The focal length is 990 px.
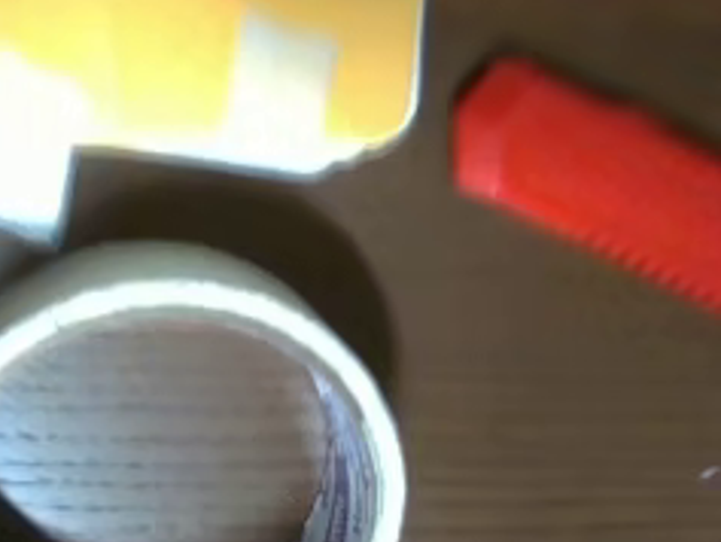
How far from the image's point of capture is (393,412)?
0.207m

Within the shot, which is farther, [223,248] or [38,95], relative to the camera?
[223,248]

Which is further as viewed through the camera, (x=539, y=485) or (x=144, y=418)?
(x=539, y=485)

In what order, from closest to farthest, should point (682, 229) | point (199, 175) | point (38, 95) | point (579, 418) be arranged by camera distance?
point (38, 95) → point (199, 175) → point (682, 229) → point (579, 418)

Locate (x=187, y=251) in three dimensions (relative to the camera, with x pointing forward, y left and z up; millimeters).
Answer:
(178, 32, 4)

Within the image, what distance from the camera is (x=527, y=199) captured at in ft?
0.633

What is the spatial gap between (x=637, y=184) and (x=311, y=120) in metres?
0.065

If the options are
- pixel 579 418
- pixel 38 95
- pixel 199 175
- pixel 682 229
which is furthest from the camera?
pixel 579 418

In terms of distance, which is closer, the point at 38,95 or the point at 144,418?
the point at 38,95

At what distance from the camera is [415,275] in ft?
0.655

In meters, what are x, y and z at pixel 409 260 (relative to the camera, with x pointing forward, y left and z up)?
(0.198, -0.008, 0.002)

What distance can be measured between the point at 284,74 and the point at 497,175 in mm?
47

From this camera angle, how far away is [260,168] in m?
0.183

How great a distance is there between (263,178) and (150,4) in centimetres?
4.2

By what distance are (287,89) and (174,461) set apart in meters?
0.078

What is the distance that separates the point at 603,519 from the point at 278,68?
0.425ft

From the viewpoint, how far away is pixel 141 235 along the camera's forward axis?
17.9cm

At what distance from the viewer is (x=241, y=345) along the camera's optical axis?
0.191 meters

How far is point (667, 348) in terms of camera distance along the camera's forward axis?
22.4 cm

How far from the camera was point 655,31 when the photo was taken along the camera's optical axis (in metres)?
0.201

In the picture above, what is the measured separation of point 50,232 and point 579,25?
0.105 m

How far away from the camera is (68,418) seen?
184 mm

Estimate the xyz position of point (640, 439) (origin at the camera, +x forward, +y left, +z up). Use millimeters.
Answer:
(228, -58, -37)
